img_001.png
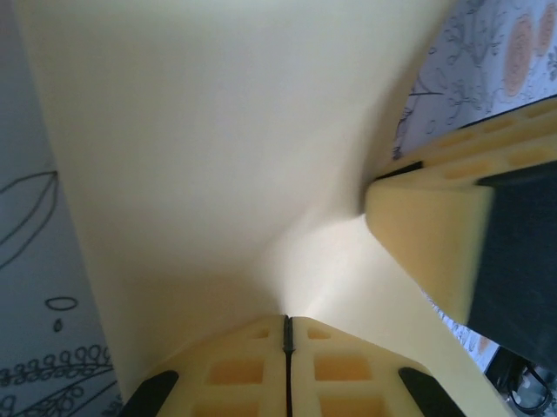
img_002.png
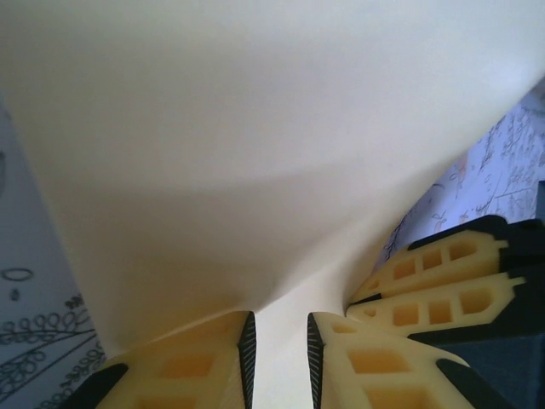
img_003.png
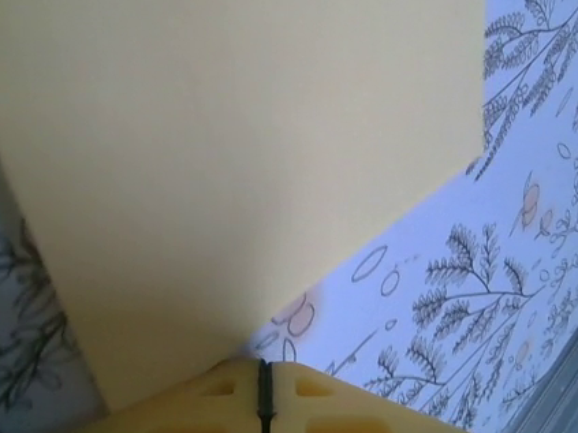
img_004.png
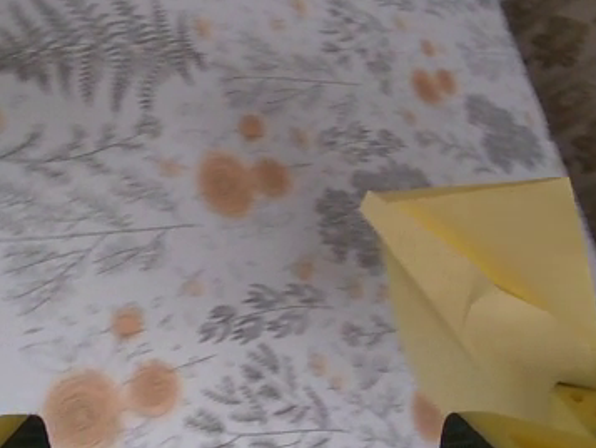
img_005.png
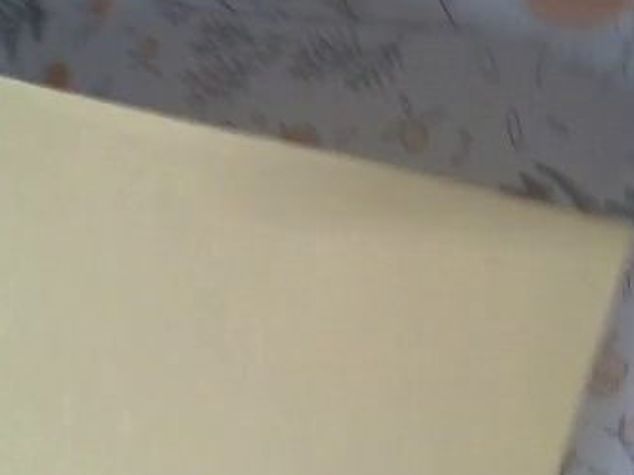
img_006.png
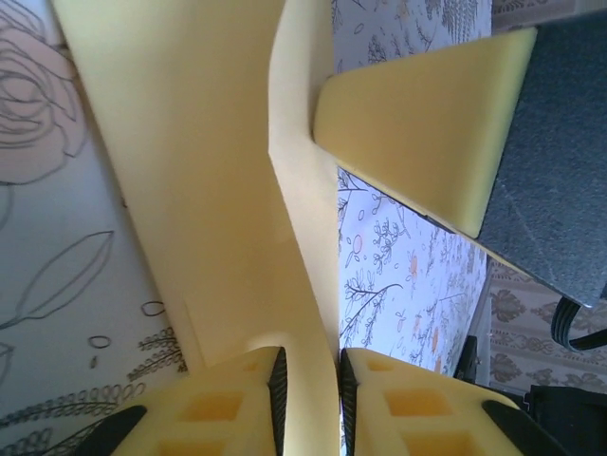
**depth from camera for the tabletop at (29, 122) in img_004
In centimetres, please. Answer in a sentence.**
The distance between the lens and the tabletop at (29, 122) in img_004 is 34.8 cm.

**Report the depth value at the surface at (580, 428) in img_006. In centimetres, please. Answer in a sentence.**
The distance between the lens and the surface at (580, 428) in img_006 is 32.7 cm.

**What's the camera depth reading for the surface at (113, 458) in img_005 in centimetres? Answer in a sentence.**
From the look of it, the surface at (113, 458) in img_005 is 19.6 cm from the camera.

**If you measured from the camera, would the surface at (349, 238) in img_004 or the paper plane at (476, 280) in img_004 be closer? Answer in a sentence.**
Between the surface at (349, 238) in img_004 and the paper plane at (476, 280) in img_004, the lens is nearest to the paper plane at (476, 280) in img_004.

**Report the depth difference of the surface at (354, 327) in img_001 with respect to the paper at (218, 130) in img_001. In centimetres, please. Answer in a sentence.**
The surface at (354, 327) in img_001 is more remote from the camera than the paper at (218, 130) in img_001 by 5.6 cm.

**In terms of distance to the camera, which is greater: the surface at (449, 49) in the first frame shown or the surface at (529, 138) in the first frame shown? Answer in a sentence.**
Given the surface at (449, 49) in the first frame shown and the surface at (529, 138) in the first frame shown, the farther one from the lens is the surface at (449, 49) in the first frame shown.

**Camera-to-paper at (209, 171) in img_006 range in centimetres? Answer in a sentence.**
The depth of the paper at (209, 171) in img_006 is 8.2 cm.

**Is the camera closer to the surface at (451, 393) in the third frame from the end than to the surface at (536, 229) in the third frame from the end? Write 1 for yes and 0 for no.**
0

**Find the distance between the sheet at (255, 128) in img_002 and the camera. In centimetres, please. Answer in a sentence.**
Seen from the camera, the sheet at (255, 128) in img_002 lies at a depth of 8.7 cm.

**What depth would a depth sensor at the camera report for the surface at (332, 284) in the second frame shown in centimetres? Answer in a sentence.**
The depth of the surface at (332, 284) in the second frame shown is 13.1 cm.

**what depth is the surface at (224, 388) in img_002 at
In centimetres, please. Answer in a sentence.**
Measured from the camera, the surface at (224, 388) in img_002 is 6.0 cm away.

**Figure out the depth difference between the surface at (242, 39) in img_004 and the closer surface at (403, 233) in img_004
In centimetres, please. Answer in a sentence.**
The additional distance from the camera to the surface at (242, 39) in img_004, beyond the surface at (403, 233) in img_004, is 20.6 cm.

